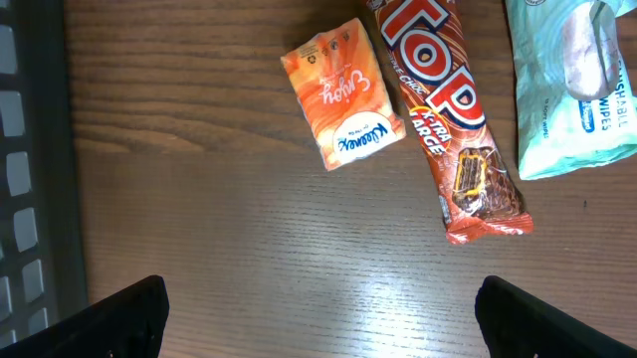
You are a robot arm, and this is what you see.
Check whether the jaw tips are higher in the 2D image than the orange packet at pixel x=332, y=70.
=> No.
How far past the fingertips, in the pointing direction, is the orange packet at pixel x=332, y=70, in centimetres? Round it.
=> 12 cm.
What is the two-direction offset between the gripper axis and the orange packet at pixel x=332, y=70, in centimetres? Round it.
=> 1 cm to the right; 5 cm up.
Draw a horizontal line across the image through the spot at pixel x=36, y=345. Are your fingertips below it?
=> No.
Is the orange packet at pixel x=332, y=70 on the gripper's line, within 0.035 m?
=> No.
